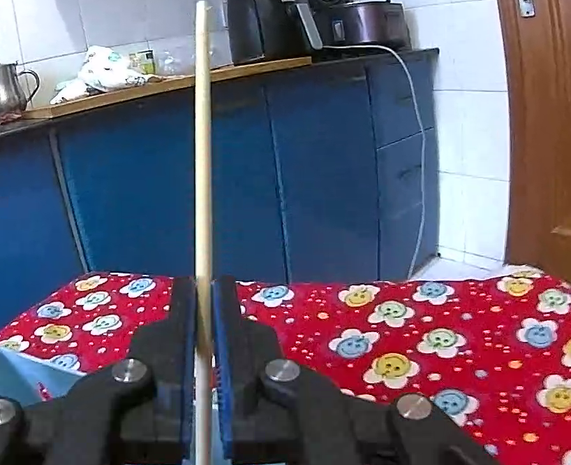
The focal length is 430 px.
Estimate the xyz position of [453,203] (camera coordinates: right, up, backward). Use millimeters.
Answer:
(632, 90, -1517)

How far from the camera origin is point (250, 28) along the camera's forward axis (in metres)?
1.119

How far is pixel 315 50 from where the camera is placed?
109.5 cm

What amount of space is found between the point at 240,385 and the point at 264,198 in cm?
89.9

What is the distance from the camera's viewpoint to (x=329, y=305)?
1.327 feet

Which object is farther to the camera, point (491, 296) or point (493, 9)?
point (493, 9)

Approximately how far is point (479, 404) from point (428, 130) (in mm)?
1278

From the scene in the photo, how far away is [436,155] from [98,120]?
1.189 metres

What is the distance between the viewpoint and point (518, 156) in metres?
1.235

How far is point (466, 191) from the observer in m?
1.456

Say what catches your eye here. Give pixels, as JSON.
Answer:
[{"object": "pale wooden chopstick", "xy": [202, 147]}]

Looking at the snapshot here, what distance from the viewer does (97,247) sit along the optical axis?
0.724 metres

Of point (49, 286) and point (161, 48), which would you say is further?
point (161, 48)

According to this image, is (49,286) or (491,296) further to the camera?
(49,286)

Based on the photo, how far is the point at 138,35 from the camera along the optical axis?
1.147 m

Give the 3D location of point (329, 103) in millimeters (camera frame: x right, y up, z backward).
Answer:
(117, 320, -1045)

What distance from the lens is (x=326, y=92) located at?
1032mm

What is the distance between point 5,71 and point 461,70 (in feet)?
4.548
